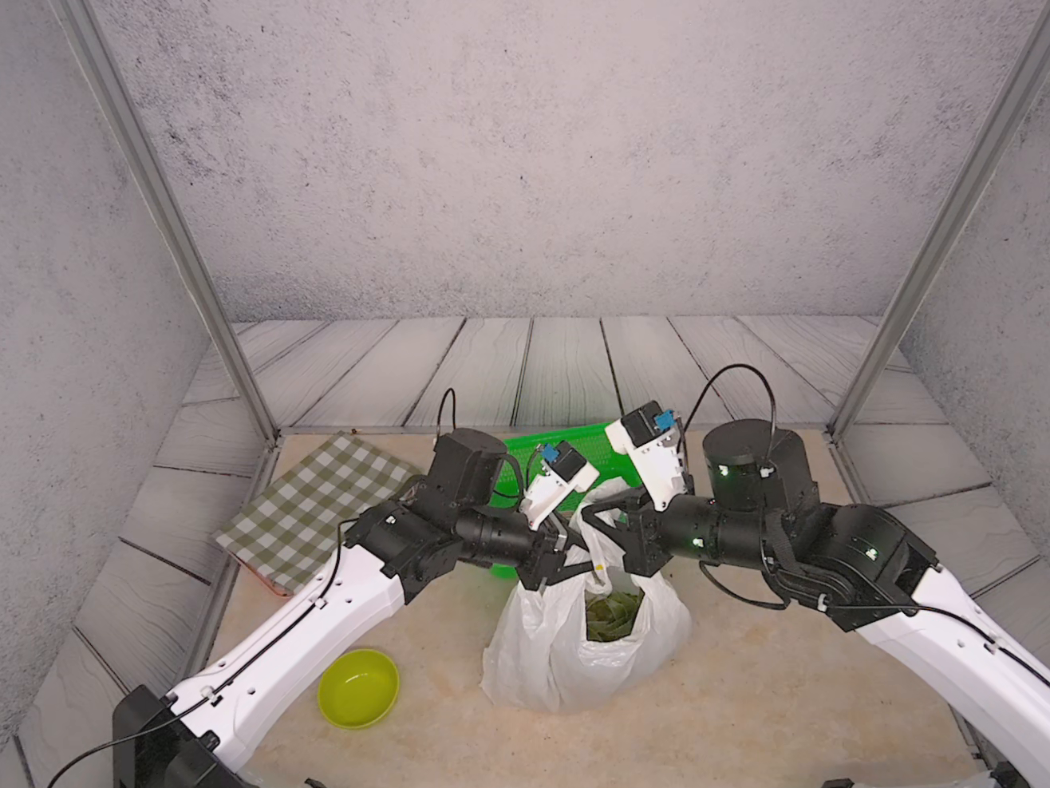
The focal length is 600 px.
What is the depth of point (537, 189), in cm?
91.3
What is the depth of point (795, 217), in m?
0.94
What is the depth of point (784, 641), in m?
0.94
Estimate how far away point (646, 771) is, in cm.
82.0
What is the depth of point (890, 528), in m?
0.44
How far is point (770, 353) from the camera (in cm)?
114.5
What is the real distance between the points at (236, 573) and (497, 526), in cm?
64.9
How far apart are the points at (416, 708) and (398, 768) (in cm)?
8.1
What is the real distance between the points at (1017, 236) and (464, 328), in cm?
82.9
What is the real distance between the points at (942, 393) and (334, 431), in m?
1.10
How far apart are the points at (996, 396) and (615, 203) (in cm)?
61.8
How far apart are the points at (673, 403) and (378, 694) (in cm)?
77.8
